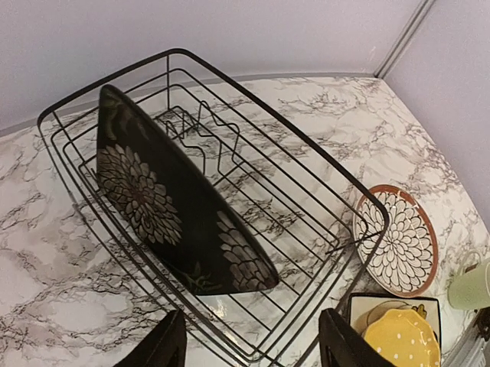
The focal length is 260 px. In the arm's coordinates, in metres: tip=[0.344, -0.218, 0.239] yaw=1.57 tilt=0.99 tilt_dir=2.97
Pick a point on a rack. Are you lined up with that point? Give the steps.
Rack: at (293, 195)
Where the gripper would land if it went straight down: (206, 328)
Gap right in the image ≈ 0.128 m
Gap up in the image ≈ 0.205 m
Image right, in the arm's axes = (cos(yaw), sin(yaw)) = (cos(1.57), sin(1.57)) = (0.001, 1.000)
Image up, in the arm's axes = (-sin(yaw), cos(yaw)) = (-1.000, 0.001)
Move = gap right × image right + gap up × image up = 0.128 × (0.001, 1.000) + 0.205 × (-1.000, 0.001) = (-0.205, 0.128) m
Goal = tip + move = (0.344, -0.218) + (-0.205, 0.128) = (0.139, -0.090) m
Length of the move = √((-0.205)² + 0.128²) = 0.242 m
Lined up (within 0.02 m)? 0.242 ≥ 0.02, so no
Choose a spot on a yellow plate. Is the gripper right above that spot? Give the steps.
Yellow plate: at (402, 336)
Where the gripper would land if it went straight down: (206, 328)
Gap right in the image ≈ 0.288 m
Gap up in the image ≈ -0.038 m
Image right, in the arm's axes = (cos(yaw), sin(yaw)) = (cos(1.57), sin(1.57)) = (0.001, 1.000)
Image up, in the arm's axes = (-sin(yaw), cos(yaw)) = (-1.000, 0.001)
Move = gap right × image right + gap up × image up = 0.288 × (0.001, 1.000) + (-0.038) × (-1.000, 0.001) = (0.038, 0.288) m
Goal = tip + move = (0.344, -0.218) + (0.038, 0.288) = (0.382, 0.070) m
Length of the move = √(0.038² + 0.288²) = 0.290 m
Lined up (within 0.02 m)? 0.290 ≥ 0.02, so no
